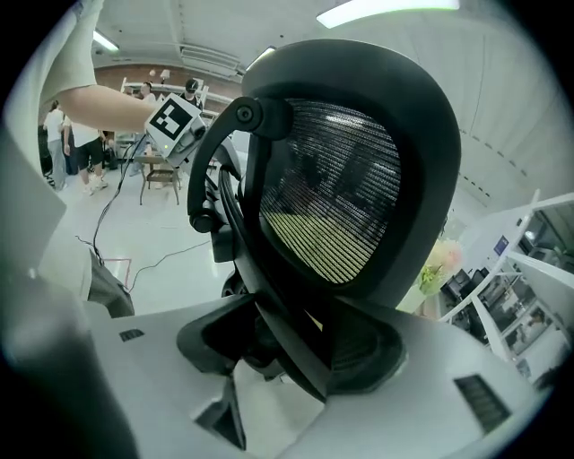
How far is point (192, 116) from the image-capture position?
0.168m

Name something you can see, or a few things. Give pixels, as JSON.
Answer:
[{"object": "mesh backrest", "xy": [341, 188]}]

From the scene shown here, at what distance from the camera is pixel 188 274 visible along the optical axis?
99.4 cm

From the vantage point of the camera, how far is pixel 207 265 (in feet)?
3.899

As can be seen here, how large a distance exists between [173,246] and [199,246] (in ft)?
0.883

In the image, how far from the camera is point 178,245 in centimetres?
116.5

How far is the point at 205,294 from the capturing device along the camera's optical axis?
952 millimetres

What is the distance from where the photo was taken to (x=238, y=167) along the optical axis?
10.74 inches

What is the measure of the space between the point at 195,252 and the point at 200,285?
0.393m

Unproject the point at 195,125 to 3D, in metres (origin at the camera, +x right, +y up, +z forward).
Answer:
(-0.164, 0.185, 0.178)

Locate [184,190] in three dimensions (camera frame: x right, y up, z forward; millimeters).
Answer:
(-1771, 674, 1943)

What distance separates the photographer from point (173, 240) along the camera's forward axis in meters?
1.177

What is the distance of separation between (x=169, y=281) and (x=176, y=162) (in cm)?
113.7

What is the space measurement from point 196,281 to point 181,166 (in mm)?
1127

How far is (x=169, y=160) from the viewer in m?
0.187
